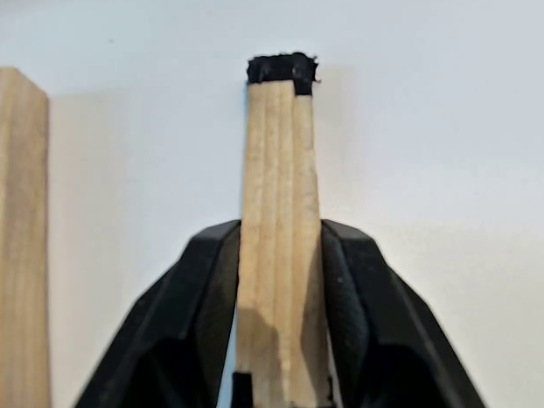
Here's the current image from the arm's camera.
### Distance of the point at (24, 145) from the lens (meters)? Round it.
0.11

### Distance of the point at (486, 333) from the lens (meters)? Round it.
0.08

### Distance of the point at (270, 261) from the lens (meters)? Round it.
0.09

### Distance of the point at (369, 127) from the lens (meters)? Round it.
0.11

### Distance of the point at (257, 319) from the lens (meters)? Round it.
0.08

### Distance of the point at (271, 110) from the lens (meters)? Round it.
0.11

